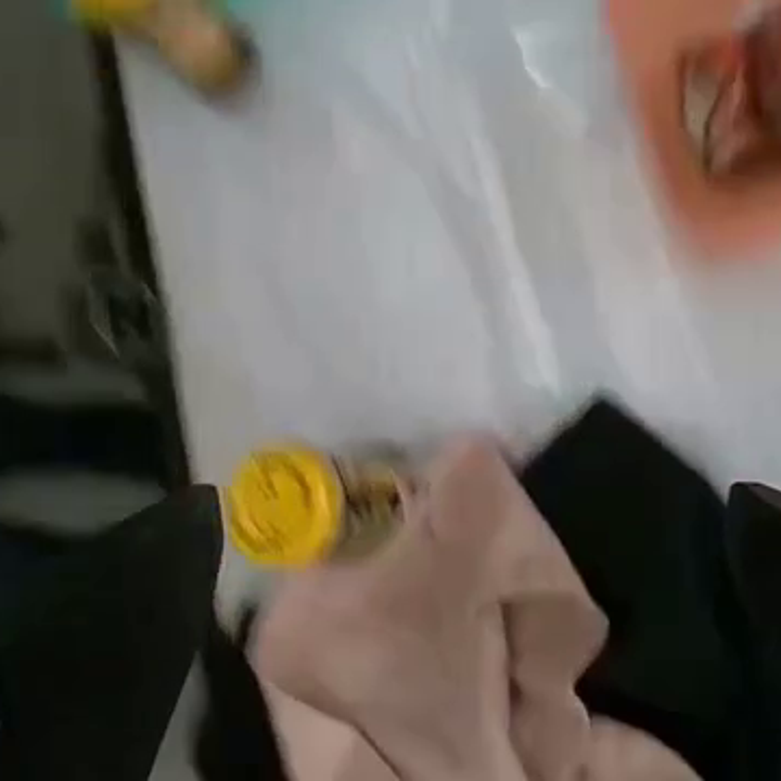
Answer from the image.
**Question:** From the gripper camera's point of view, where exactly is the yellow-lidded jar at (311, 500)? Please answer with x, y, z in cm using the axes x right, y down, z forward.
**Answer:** (-3.8, 4.1, 27.2)

